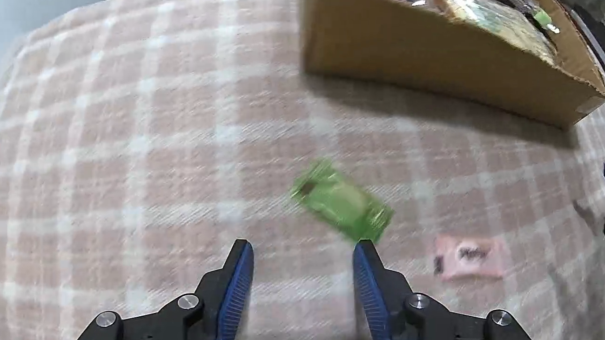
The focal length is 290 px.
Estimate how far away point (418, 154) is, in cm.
14.5
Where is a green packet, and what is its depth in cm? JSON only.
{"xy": [339, 204], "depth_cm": 13.0}
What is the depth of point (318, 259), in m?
0.120
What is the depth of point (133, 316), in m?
0.100
